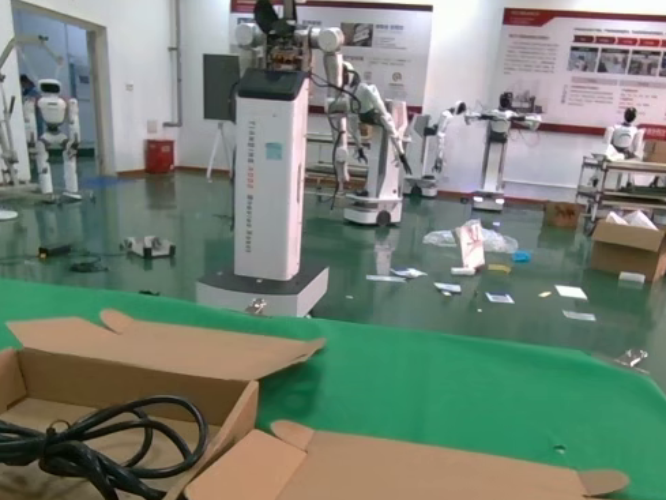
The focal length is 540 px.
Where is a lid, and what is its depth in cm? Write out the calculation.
Location: (175, 348)
Endpoints: (13, 322), (296, 362)
Apparent size = √((296 - 13)² + (362 - 322)²) = 286 px
Physical size ≈ 30.6 cm
Depth = focal length × physical size / apparent size = 540 × 30.6 / 286 = 57.8 cm
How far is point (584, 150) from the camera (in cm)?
645.4
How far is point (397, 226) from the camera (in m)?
5.65
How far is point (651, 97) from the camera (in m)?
6.17
